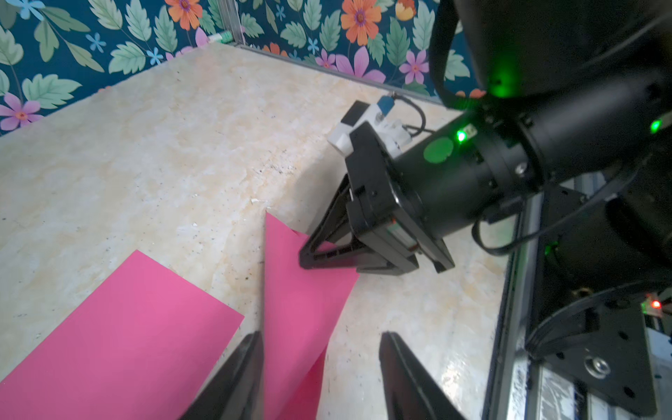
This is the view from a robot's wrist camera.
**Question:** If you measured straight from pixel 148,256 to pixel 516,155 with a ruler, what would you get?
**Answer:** 12.4 in

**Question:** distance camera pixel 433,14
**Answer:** 16.7 in

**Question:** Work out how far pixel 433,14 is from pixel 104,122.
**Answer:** 23.6 in

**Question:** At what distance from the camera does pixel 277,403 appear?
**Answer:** 6.8 in

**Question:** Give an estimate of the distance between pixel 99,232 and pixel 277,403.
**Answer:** 10.3 in

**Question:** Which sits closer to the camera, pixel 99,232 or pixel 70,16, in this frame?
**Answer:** Pixel 99,232

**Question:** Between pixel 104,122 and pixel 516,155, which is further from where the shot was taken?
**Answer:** Pixel 104,122

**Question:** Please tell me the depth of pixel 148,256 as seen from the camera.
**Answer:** 9.7 in

